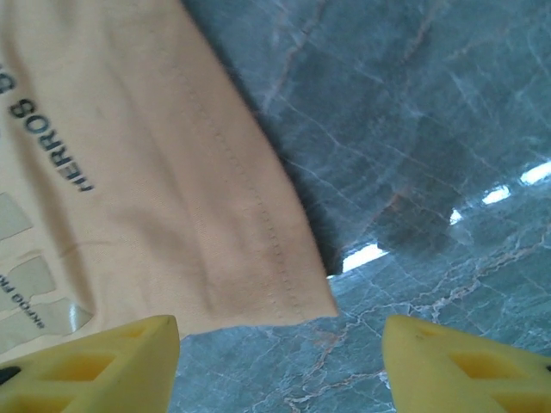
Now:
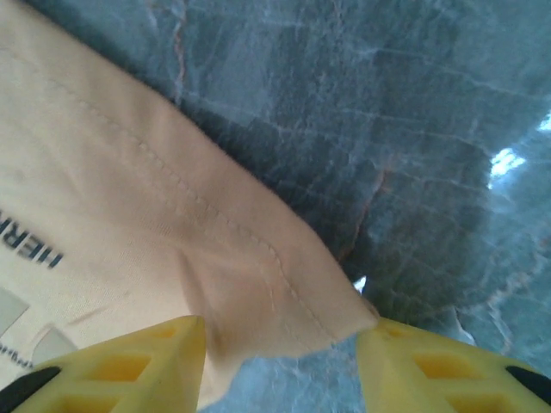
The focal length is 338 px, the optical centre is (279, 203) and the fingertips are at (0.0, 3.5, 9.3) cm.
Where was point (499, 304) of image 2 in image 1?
[440, 307]
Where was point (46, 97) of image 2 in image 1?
[159, 69]
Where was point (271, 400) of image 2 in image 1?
[236, 355]
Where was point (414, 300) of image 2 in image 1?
[384, 292]
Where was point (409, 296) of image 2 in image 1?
[381, 288]
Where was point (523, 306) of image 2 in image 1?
[454, 312]
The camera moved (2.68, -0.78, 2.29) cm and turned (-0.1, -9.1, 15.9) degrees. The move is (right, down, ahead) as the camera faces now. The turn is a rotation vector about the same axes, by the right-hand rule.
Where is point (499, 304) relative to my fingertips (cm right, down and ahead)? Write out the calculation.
In image 1: (440, 307)
Lens distortion: small
With the camera's turn undone = (440, 307) rotated by (0.1, 9.1, -15.9) degrees = (537, 256)
Disparity in y = 256 − 304 = -48 px
Pixels from centre = 256 − 203 = 53 px
Depth = (focal length × move down − pixels from centre × move ahead) / disparity = (338 × (-0.78) − 53 × 2.29) / (-48) = (-263.64 − 121.37) / (-48) = -385.01 / (-48) = 8.0 cm
Right of the camera = (x − centre x) × depth / focal length = (499 − 279) × 8.0 / 338 = 5.2 cm
Down from the camera = (y − centre y) × depth / focal length = (304 − 203) × 8.0 / 338 = 2.4 cm
Offset = (right, down, depth) − fingertips = (5.2, 2.4, 8.0) − (0.0, 3.5, 9.3) = (5.2, -1.1, -1.3) cm
Is that point where the fingertips would close? no
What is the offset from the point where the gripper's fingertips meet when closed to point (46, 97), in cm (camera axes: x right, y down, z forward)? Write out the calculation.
In image 1: (159, 69)
Lens distortion: small
With the camera's turn undone = (159, 69) rotated by (0.1, 9.1, -15.9) degrees = (186, 104)
Disparity in x = 186 − 46 = 140 px
Pixels from centre = 186 − 279 = -93 px
Depth = (focal length × move right − pixels from centre × move ahead) / disparity = (338 × 2.68 − (-93) × 2.29) / 140 = (905.84 − (-212.97)) / 140 = 1118.81 / 140 = 8.0 cm
Right of the camera = (x − centre x) × depth / focal length = (46 − 279) × 8.0 / 338 = -5.5 cm
Down from the camera = (y − centre y) × depth / focal length = (97 − 203) × 8.0 / 338 = -2.5 cm
Offset = (right, down, depth) − fingertips = (-5.5, -2.5, 8.0) − (0.0, 3.5, 9.3) = (-5.5, -6.0, -1.3) cm
Is that point where the fingertips would close? no
